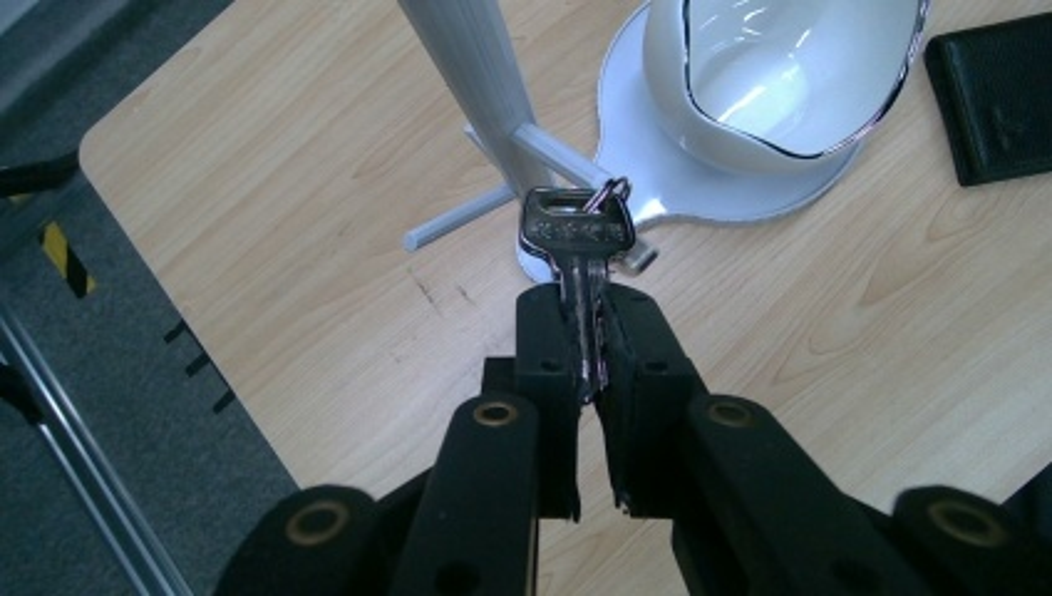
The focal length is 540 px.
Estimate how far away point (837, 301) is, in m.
0.326
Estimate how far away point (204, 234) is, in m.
0.392
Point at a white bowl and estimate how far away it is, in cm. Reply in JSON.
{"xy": [775, 73], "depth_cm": 33.3}
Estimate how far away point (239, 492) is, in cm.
103.2
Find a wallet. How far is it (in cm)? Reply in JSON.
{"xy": [988, 63], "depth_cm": 31.5}
